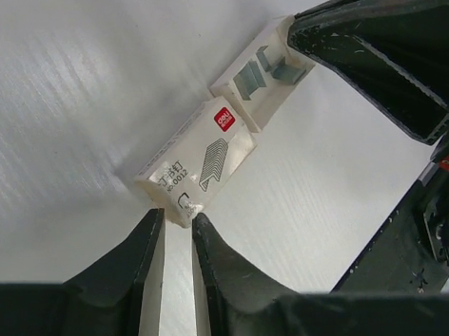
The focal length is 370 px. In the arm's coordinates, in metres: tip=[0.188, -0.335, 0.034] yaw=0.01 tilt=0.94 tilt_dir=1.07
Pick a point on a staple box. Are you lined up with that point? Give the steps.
Staple box: pixel (198, 162)
Spot straight below the gripper: (170, 220)
Gap right in the picture ≈ 0.012 m
Gap up in the picture ≈ 0.023 m
Picture right, in the arm's axes = (cos(yaw), sin(yaw)) = (cos(0.01), sin(0.01)) = (1.000, 0.010)
Picture up, in the arm's axes = (-sin(yaw), cos(yaw)) = (-0.010, 1.000)
Move = gap right × picture right + gap up × picture up = 0.012 × (1.000, 0.010) + 0.023 × (-0.010, 1.000) = (0.012, 0.023) m
Target = tip + move = (0.188, -0.335) + (0.012, 0.023) = (0.200, -0.312) m
Distance to move = √(0.012² + 0.023²) = 0.026 m
Lined up (within 0.02 m)? 0.026 ≥ 0.02, so no
